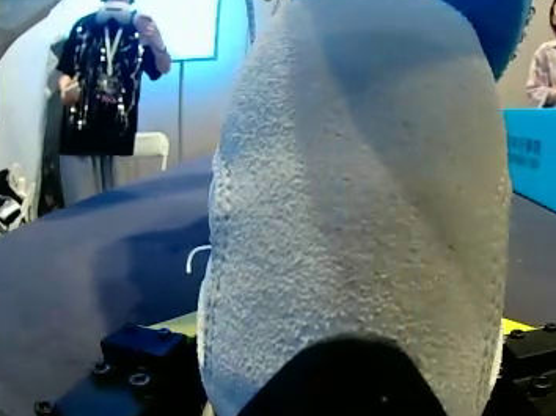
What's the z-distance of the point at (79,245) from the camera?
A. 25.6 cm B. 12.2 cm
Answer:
A. 25.6 cm
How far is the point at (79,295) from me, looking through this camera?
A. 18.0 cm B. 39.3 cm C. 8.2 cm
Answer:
A. 18.0 cm
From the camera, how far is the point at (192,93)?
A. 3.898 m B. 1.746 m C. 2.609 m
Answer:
B. 1.746 m
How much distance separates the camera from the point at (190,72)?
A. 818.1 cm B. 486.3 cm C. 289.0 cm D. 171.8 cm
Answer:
D. 171.8 cm
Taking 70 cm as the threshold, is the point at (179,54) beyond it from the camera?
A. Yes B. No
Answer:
A. Yes
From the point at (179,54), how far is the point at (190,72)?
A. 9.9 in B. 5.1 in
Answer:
B. 5.1 in
